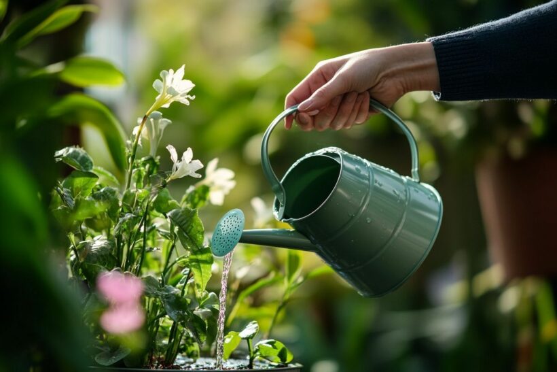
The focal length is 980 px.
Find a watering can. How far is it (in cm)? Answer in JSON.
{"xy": [347, 214], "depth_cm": 111.3}
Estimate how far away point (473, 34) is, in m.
1.26
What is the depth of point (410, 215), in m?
1.16
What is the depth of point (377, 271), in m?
1.15
